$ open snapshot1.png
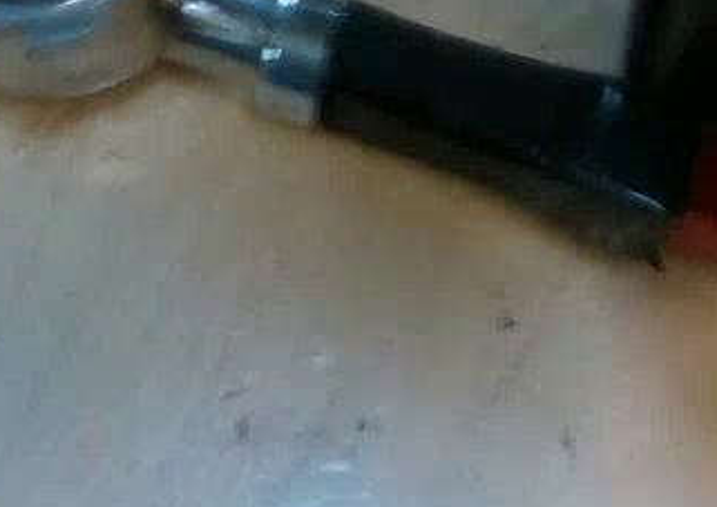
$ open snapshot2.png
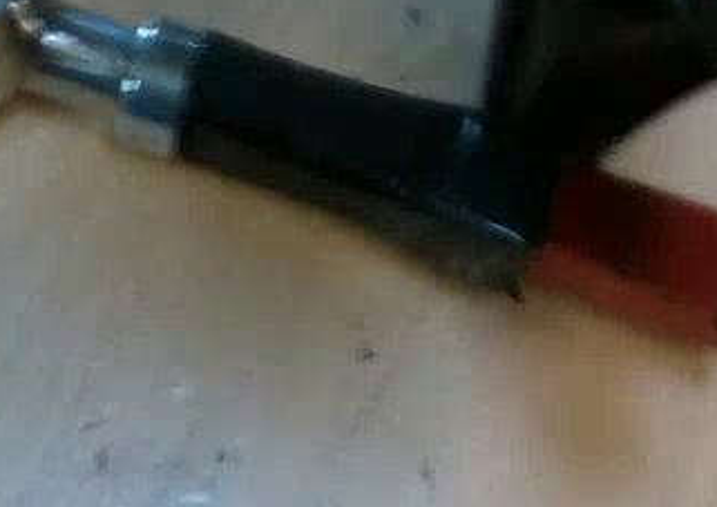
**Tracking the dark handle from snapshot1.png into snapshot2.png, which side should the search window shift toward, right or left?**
left

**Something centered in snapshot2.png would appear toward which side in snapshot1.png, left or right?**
right

